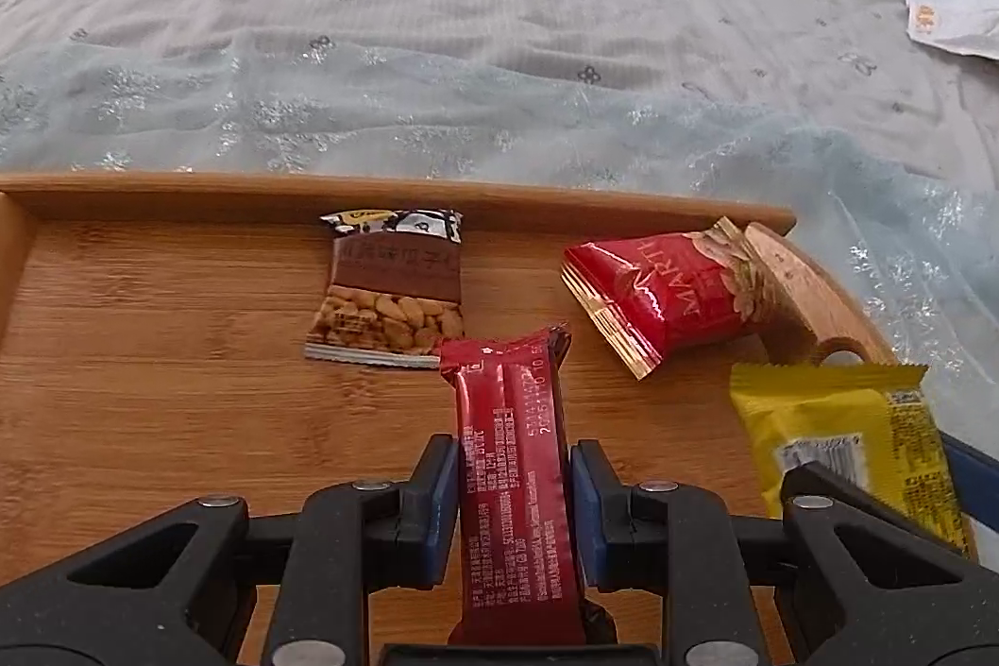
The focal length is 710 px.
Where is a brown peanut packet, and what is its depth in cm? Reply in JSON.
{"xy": [390, 308], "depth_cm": 23.5}
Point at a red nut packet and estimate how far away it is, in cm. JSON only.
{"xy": [657, 296], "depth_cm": 23.9}
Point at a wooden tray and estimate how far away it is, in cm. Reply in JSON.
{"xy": [111, 330], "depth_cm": 21.1}
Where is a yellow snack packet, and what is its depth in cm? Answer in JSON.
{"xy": [852, 419], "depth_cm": 18.6}
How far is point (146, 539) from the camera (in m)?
0.081
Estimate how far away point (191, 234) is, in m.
0.247
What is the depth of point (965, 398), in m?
0.286
